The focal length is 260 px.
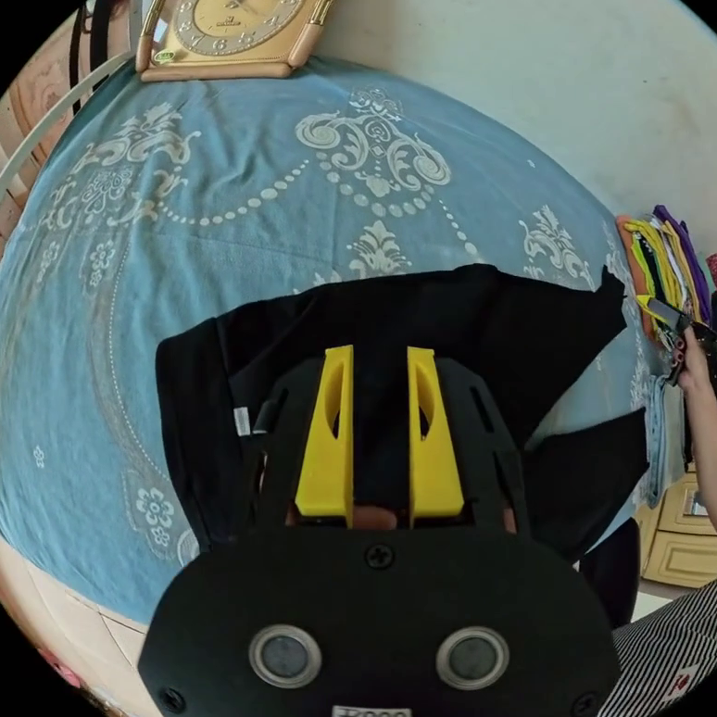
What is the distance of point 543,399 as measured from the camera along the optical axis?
28.6cm

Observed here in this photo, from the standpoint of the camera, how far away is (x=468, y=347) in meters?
0.260

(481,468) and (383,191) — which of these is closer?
(481,468)

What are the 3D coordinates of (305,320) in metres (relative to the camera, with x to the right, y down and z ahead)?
(-0.045, -0.031, 0.215)

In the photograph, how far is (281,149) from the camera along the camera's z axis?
258 mm

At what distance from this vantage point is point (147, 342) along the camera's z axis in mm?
192

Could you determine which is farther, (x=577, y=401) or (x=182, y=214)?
(x=577, y=401)

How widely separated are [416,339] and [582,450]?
13.29 inches

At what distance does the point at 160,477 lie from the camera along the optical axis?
175 mm

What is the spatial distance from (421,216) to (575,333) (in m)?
0.307

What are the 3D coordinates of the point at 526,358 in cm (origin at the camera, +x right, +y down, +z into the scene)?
(21.1, -0.1, 28.7)

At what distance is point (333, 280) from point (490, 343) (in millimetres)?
186

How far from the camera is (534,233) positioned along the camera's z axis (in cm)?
35.3

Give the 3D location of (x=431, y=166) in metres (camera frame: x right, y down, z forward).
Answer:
(0.103, -0.285, 0.314)

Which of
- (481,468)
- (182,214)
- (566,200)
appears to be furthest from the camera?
(566,200)

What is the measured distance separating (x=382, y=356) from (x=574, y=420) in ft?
1.092

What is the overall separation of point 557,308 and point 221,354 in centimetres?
43.8

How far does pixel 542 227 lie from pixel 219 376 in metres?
0.535

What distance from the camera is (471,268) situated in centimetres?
27.9

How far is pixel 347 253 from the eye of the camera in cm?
25.7

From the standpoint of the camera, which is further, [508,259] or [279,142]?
[508,259]

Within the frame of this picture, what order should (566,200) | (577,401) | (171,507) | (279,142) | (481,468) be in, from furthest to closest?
(566,200), (577,401), (279,142), (171,507), (481,468)

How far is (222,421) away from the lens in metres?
0.173
